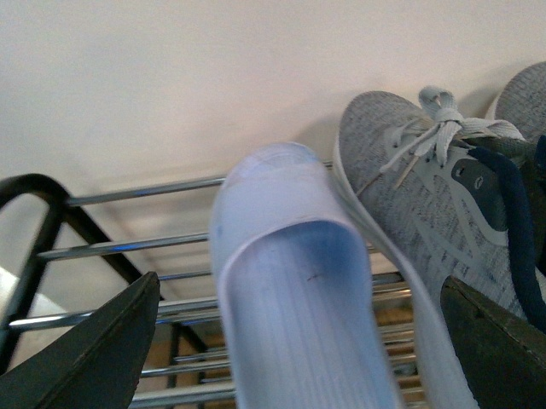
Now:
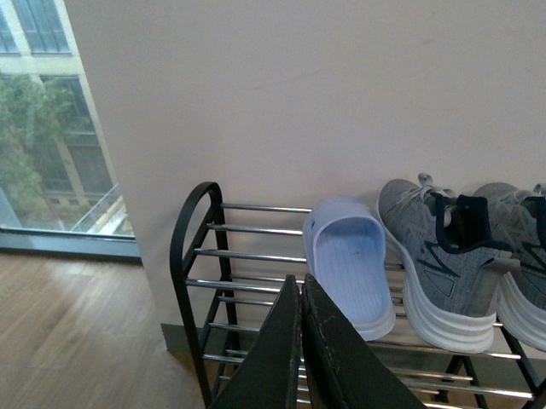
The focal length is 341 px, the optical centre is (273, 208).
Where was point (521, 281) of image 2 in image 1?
out of view
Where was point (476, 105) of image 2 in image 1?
out of view
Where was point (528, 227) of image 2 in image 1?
out of view
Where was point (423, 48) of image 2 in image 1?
out of view
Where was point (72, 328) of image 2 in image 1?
hidden
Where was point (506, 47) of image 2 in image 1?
out of view
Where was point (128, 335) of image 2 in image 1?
hidden
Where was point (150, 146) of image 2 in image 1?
out of view
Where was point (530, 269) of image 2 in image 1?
out of view
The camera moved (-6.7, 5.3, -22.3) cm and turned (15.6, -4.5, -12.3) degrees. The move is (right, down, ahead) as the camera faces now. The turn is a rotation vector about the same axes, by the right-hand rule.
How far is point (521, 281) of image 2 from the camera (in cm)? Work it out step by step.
Same point in image 1: out of view, so can't triangulate
Estimated depth ≈ 34.0 cm
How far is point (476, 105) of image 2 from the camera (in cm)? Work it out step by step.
Same point in image 1: out of view, so can't triangulate
Estimated depth ≈ 46.3 cm
